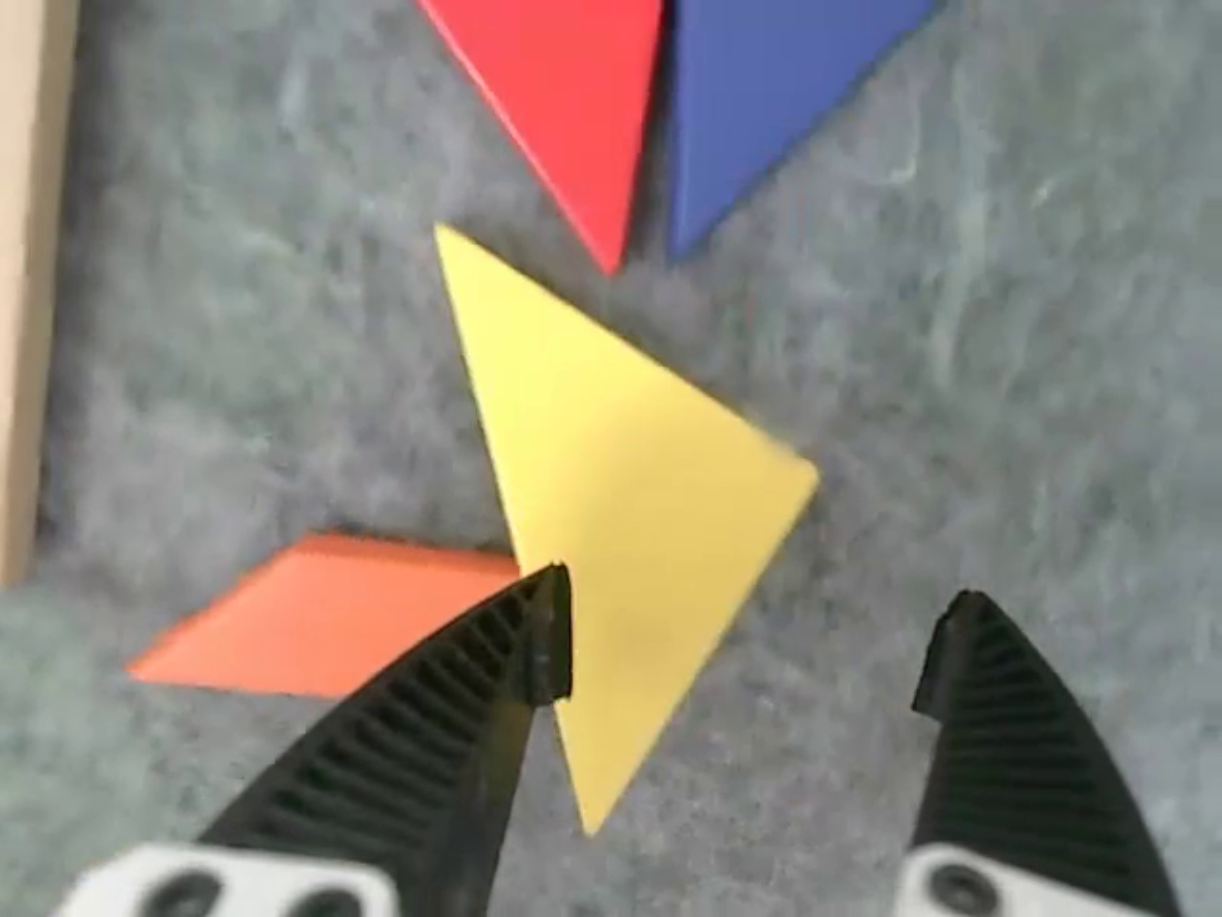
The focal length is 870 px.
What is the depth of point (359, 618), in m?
0.14
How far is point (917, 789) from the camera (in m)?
0.17
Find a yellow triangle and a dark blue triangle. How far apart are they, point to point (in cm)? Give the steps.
Yellow triangle: at (634, 482), depth ≈ 13.3 cm
Dark blue triangle: at (766, 67), depth ≈ 12.2 cm
Offset across the image ≈ 6.1 cm
Depth offset = 13.3 − 12.2 = 1.1 cm
Total distance = √(offset across the image² + depth offset²) = √(6.1² + 1.1²) = 6.2 cm
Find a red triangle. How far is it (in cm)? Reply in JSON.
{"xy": [562, 67], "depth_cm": 12.0}
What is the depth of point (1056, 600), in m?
0.16
